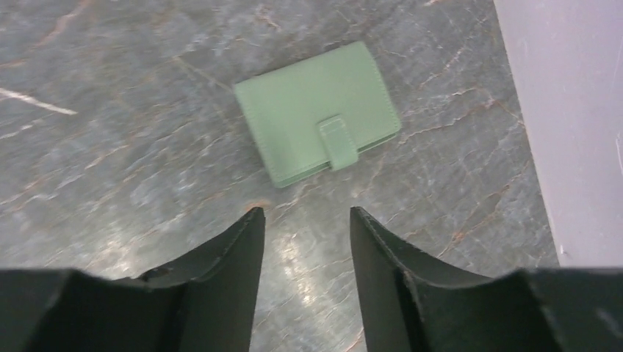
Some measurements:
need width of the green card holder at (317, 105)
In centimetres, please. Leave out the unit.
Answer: 10.5
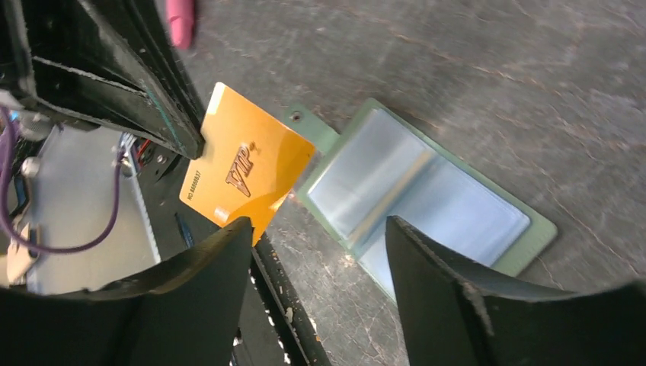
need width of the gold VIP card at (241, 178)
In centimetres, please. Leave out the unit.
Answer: 4.8
